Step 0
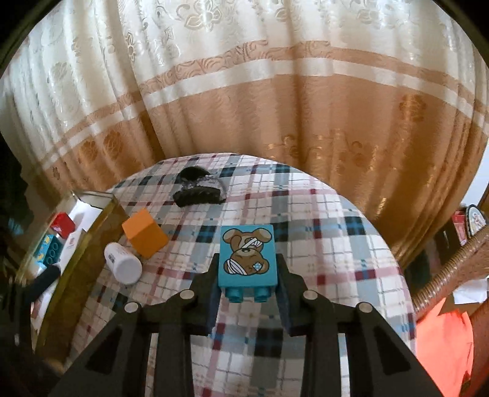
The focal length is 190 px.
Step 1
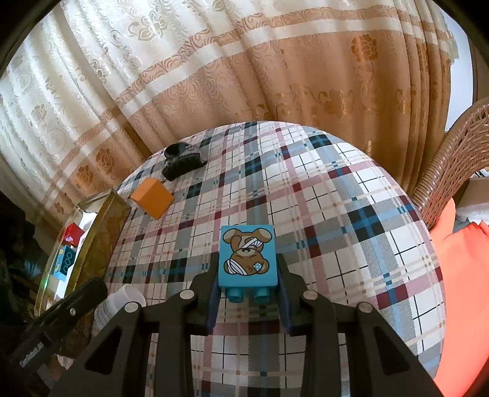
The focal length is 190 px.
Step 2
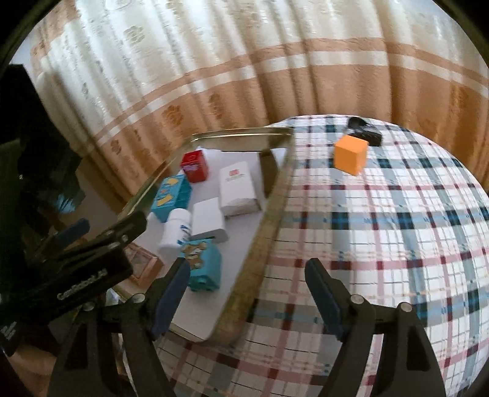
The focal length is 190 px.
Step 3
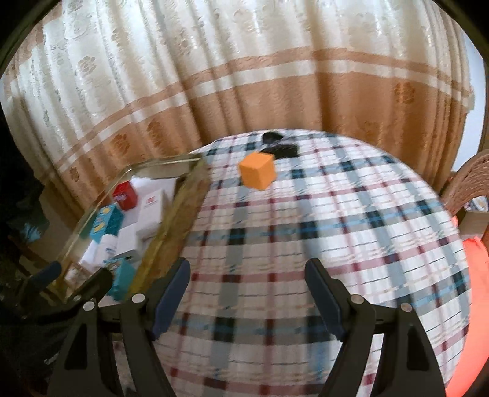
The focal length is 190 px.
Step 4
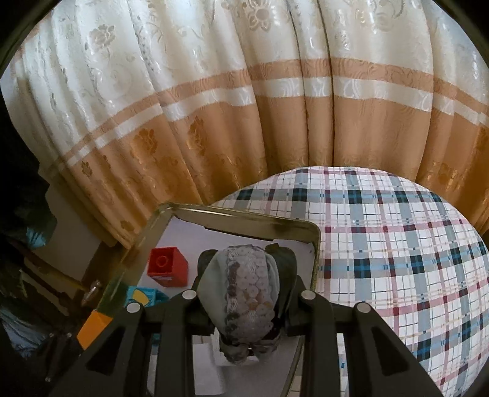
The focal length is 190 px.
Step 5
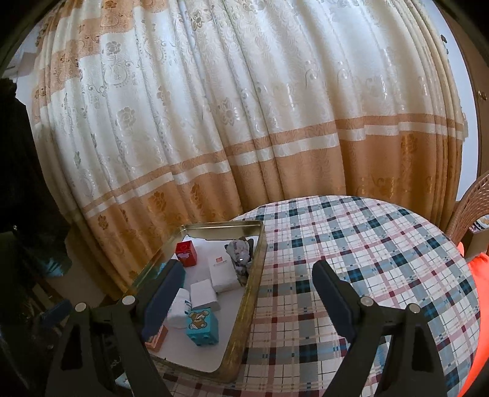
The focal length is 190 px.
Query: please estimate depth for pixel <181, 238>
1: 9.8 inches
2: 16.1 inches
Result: 2
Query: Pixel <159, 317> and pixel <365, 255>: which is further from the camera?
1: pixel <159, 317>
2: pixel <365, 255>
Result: 2
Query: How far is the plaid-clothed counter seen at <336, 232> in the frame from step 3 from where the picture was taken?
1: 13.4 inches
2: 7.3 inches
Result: 2
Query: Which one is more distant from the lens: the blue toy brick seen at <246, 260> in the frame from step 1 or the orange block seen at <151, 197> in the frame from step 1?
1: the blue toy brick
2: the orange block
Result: 2
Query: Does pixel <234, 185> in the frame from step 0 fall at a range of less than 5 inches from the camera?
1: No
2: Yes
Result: 1
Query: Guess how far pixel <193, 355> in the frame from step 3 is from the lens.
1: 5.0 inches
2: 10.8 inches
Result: 1
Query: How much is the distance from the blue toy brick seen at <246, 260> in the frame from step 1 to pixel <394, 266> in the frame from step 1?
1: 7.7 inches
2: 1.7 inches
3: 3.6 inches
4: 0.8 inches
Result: 3
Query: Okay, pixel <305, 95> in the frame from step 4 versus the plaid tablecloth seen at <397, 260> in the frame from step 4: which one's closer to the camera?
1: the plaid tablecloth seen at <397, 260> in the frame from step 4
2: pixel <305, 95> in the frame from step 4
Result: 1
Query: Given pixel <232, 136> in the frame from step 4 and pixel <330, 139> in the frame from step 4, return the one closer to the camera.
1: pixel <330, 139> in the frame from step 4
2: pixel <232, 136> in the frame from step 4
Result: 1
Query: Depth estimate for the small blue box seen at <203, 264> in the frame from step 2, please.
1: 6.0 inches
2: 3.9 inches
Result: 1
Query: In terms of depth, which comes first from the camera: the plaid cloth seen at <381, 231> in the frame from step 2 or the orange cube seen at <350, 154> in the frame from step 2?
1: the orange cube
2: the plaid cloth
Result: 2
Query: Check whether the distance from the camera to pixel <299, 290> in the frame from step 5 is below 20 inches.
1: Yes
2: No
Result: 1
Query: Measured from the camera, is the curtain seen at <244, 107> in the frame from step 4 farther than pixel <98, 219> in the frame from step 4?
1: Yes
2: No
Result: 2
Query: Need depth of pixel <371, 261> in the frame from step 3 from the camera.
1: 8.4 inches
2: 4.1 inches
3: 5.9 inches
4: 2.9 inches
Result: 3
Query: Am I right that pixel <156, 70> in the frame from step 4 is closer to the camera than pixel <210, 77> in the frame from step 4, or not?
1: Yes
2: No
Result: 1
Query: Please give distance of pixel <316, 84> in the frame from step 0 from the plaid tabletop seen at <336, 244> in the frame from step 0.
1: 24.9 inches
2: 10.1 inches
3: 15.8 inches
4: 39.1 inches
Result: 2
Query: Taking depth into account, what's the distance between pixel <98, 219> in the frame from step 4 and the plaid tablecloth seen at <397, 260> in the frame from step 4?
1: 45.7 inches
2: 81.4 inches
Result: 1
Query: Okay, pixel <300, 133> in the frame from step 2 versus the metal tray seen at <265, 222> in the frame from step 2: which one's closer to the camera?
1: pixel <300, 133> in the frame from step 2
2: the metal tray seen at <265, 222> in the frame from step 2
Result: 2
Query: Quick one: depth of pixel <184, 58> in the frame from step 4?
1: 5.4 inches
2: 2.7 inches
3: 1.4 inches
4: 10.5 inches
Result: 4
